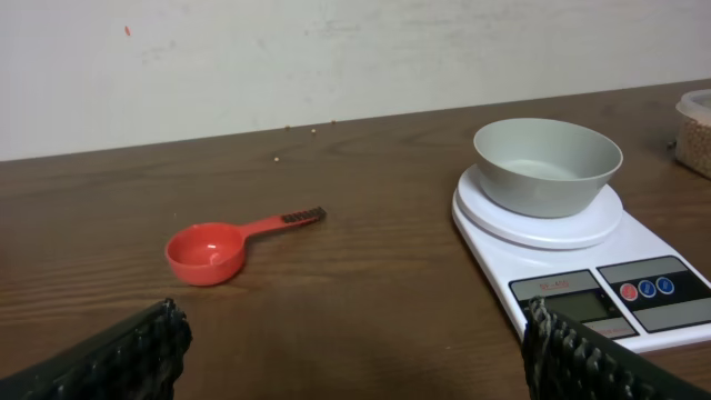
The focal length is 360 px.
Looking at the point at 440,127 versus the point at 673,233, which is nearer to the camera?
the point at 673,233

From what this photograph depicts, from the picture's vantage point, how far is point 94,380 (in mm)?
67

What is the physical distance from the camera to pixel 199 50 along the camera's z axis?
0.514m

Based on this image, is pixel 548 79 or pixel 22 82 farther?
pixel 548 79

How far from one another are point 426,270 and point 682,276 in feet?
0.625

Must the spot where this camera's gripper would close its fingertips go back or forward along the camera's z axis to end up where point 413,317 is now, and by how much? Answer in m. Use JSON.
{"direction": "forward", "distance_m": 0.182}

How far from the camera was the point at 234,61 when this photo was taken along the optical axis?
0.529 m

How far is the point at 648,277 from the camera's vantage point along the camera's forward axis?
26.9 centimetres

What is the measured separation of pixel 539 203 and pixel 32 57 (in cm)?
65.3

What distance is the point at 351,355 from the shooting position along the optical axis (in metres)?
0.254

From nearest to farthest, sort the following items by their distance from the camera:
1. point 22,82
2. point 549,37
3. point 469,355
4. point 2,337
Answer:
point 469,355 → point 2,337 → point 22,82 → point 549,37

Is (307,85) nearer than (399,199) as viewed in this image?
No

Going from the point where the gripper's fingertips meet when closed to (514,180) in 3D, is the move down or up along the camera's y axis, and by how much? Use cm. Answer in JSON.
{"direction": "up", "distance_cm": 5.0}

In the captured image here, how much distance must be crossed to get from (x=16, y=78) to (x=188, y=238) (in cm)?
41.4

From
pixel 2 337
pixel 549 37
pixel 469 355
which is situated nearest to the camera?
pixel 469 355

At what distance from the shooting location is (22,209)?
437mm

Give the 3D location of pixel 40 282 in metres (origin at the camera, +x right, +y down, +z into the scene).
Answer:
(-0.296, 0.077, 0.332)

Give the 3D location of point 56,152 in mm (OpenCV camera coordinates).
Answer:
(-474, -75, 559)

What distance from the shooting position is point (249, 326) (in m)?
0.279

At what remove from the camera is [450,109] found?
0.616 metres

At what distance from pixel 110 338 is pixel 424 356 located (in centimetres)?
21.8

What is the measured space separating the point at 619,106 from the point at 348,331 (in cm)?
60.1

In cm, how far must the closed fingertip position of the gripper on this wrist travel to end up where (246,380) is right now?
18.8

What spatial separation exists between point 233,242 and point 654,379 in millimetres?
325

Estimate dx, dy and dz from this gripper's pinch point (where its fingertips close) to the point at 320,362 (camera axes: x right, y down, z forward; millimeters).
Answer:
(-26, 79, 155)

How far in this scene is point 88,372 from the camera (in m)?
0.065

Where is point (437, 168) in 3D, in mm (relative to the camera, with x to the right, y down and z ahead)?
(99, -41, 457)
